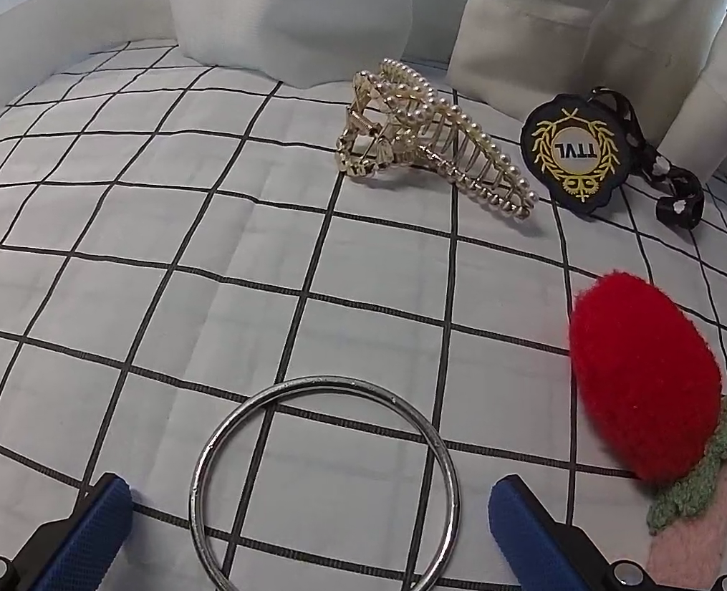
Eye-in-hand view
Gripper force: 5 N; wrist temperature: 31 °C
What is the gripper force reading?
5 N
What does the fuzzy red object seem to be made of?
Yarn or fuzzy fabric.
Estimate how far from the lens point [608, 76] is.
19.0 cm
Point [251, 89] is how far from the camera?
20.8 cm
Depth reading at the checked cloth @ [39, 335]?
11.9 cm
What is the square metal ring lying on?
The ring is round, and it's on a checked cloth.
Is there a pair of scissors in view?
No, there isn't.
